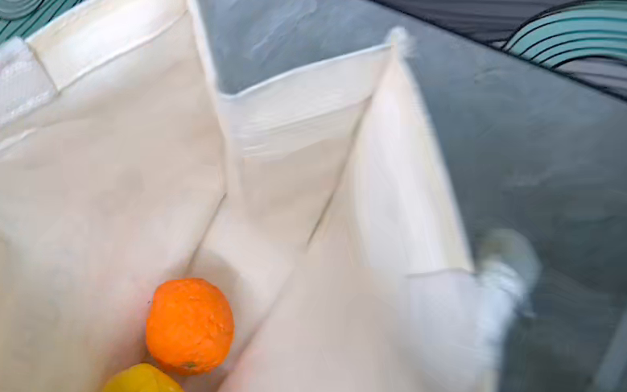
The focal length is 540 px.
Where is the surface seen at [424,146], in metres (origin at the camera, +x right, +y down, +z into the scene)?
(0.036, -0.017, 0.213)

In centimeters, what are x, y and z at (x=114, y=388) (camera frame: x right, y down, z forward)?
(-13.2, 12.1, 34.4)

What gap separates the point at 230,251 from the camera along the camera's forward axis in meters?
0.464

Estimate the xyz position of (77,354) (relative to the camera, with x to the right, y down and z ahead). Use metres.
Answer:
(-0.162, 0.103, 0.350)

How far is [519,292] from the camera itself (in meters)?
0.196

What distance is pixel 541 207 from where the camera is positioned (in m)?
0.526

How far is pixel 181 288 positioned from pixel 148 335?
39 millimetres

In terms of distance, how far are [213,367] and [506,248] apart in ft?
0.809

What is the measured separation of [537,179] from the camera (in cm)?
54.0

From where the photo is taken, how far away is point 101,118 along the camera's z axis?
27.4 centimetres

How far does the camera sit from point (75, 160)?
0.295 meters

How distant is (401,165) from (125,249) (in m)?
0.233

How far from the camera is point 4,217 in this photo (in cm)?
28.0

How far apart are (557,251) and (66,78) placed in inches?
16.29

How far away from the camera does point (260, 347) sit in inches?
15.90

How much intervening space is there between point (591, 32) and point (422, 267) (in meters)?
0.464

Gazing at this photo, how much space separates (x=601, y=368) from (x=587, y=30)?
29.9cm

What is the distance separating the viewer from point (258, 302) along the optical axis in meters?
0.444
